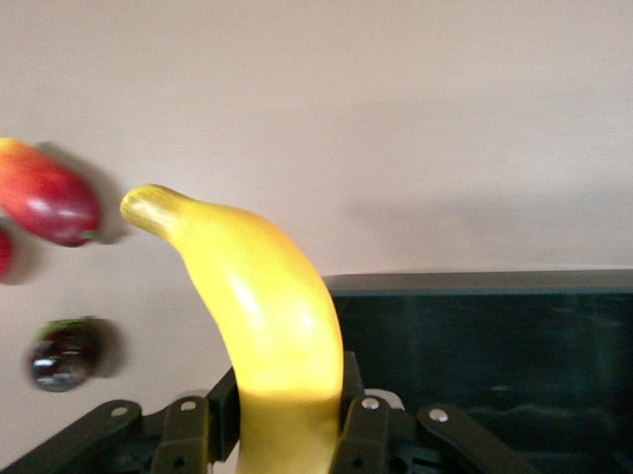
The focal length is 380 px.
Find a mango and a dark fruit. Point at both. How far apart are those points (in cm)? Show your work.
Mango: at (49, 197), depth ≈ 31.8 cm
Dark fruit: at (64, 355), depth ≈ 34.1 cm
Difference across the image ≈ 13.9 cm
Depth difference = 34.1 - 31.8 = 2.3 cm
Straight-line distance = √(difference across the image² + depth difference²) = √(13.9² + 2.3²) = 14.1 cm
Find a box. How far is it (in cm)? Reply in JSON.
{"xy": [494, 337], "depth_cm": 33.2}
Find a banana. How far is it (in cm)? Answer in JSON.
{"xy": [263, 307], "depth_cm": 12.0}
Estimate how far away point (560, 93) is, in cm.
30.9
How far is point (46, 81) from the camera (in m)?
0.36
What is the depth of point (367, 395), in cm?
12.6
